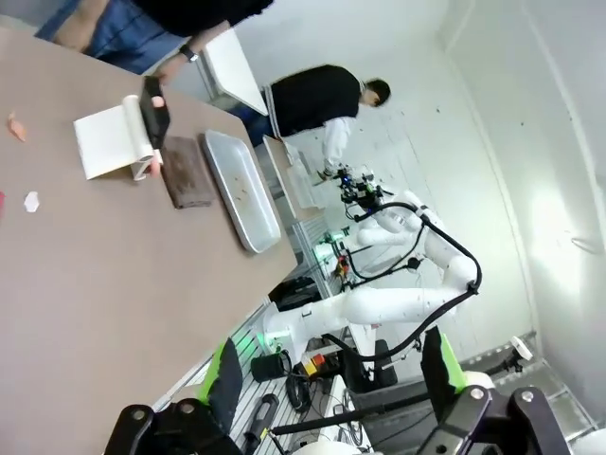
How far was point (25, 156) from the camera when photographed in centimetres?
33.2

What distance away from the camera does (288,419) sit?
1010 millimetres

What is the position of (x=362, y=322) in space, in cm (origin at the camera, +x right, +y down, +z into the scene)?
(18.4, 27.8, 103.2)

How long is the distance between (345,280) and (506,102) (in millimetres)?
2127

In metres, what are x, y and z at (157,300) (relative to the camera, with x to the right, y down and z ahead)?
(-0.231, 0.106, 0.507)

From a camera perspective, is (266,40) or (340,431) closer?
(340,431)

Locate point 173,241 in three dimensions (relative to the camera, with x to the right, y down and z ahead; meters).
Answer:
(-0.241, 0.015, 0.610)

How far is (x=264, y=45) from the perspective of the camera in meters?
3.016

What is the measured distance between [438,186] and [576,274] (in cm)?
180.3

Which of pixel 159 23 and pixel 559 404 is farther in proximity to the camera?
pixel 559 404

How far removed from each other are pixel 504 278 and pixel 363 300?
3.309m

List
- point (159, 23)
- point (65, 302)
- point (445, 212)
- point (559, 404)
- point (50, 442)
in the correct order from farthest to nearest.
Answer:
point (445, 212) → point (559, 404) → point (159, 23) → point (65, 302) → point (50, 442)

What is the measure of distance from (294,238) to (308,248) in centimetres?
11.7

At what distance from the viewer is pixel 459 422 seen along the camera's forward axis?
7.3cm

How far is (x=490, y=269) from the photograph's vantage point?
3.539 metres

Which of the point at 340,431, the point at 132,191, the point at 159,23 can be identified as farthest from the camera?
the point at 340,431

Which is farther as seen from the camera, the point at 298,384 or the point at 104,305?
the point at 298,384

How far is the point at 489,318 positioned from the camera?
361.3 cm

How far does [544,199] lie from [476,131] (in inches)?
49.30

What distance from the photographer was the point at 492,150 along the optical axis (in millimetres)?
3279

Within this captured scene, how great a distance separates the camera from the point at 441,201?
3.604 m

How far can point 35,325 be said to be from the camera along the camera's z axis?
28.7 cm

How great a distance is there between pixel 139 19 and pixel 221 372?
2.742 feet
